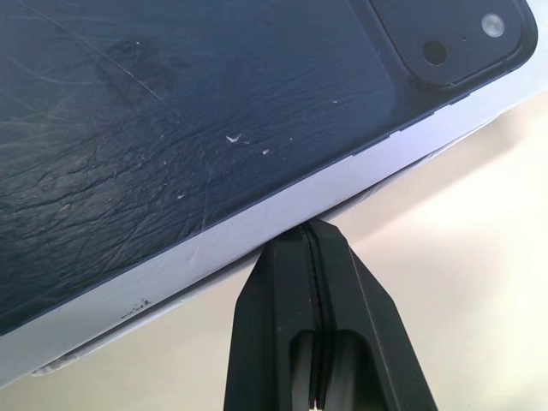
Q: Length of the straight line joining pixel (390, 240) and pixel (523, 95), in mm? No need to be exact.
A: approx. 62 millimeters
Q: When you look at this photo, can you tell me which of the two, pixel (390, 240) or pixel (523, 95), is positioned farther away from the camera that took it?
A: pixel (390, 240)
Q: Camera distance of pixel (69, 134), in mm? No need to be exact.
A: approx. 74 millimeters
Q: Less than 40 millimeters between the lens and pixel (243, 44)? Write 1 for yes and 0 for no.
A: 0
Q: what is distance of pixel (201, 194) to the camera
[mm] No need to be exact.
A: approx. 79 millimeters
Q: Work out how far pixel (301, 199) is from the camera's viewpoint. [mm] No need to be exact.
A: approx. 81 millimeters
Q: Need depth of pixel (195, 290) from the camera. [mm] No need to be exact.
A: approx. 80 millimeters
